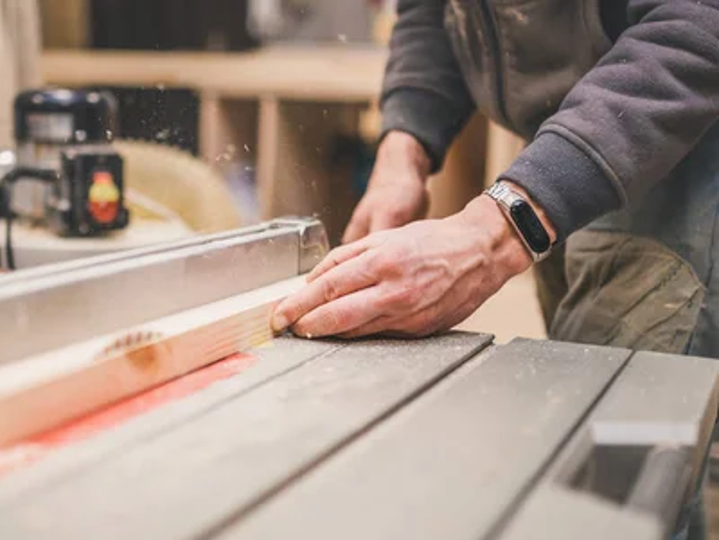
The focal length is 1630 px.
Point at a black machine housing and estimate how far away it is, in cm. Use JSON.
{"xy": [71, 161], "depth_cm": 258.4}
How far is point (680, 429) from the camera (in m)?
1.522
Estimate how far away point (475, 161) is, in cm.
329.6
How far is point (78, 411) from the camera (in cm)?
154.5
